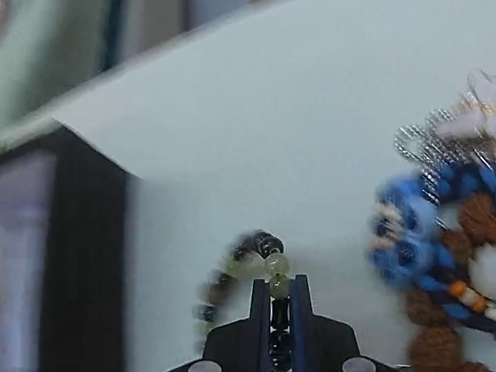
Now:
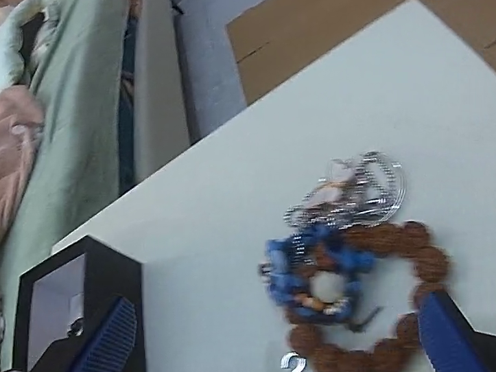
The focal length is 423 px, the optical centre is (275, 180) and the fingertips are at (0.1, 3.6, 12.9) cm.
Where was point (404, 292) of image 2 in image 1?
out of view
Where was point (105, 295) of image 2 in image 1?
[79, 216]
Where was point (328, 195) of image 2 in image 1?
[491, 125]
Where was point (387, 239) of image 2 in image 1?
out of view
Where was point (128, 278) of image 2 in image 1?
[110, 195]
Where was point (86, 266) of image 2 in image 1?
[58, 172]
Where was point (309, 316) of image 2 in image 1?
[464, 318]
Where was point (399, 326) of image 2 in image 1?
out of view
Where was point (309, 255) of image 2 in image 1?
[444, 213]
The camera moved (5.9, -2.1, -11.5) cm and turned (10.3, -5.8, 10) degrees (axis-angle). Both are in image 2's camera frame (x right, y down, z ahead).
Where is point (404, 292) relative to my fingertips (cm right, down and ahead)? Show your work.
In image 1: out of view, so can't triangulate
Depth ≈ 21.4 cm
Right of the camera ≈ 6.9 cm
Down from the camera ≈ 6.0 cm
From the fingertips = (right, down, depth) - fingertips = (6.9, 6.0, 21.4) - (0.1, 3.6, 12.9) = (6.8, 2.4, 8.5) cm
Is that point where the fingertips would close? no
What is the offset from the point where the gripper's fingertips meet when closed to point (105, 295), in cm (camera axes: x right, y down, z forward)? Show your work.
In image 1: (79, 216)
Lens distortion: too large to triangulate
Depth ≈ 28.1 cm
Right of the camera ≈ -12.3 cm
Down from the camera ≈ 8.3 cm
From the fingertips = (right, down, depth) - fingertips = (-12.3, 8.3, 28.1) - (0.1, 3.6, 12.9) = (-12.4, 4.7, 15.2) cm
Is that point where the fingertips would close? no
